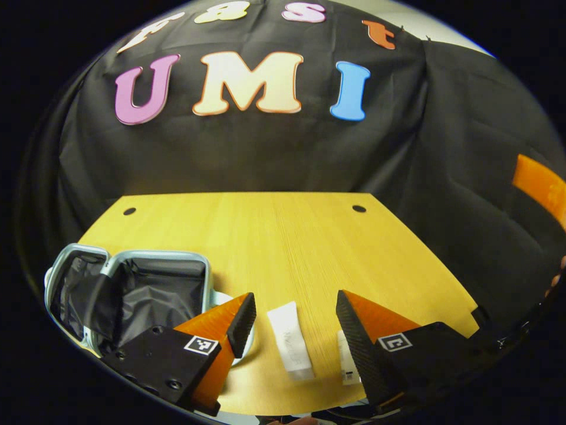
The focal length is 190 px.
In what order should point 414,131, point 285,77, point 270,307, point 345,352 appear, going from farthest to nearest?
point 414,131 → point 285,77 → point 270,307 → point 345,352

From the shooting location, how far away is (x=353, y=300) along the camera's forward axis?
11.2cm

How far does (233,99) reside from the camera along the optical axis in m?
0.495

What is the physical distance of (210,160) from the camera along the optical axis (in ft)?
2.039

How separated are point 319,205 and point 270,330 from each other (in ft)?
1.660

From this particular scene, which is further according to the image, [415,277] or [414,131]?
[414,131]

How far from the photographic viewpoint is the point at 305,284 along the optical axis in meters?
0.360

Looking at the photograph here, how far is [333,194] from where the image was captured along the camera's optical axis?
758 millimetres

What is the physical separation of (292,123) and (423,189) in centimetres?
69.2

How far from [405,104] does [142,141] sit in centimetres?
107.7

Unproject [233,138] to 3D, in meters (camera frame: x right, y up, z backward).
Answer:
(-0.171, 0.287, -0.586)

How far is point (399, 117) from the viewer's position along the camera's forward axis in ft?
1.978

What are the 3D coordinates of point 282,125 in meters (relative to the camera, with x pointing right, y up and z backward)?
(-0.005, 0.340, -0.588)

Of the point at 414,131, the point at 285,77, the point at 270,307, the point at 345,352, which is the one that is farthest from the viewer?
the point at 414,131

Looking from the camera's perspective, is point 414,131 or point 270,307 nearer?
point 270,307

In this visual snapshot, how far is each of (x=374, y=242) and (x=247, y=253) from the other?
0.353m

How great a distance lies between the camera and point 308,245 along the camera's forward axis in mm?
472

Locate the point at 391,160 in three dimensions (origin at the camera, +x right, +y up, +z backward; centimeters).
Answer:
(47.6, 26.5, -70.4)

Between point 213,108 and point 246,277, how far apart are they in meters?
0.576

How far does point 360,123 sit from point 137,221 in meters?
0.903

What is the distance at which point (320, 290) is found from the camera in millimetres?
348

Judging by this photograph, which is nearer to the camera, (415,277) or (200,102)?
(415,277)

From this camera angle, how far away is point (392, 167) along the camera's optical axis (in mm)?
710
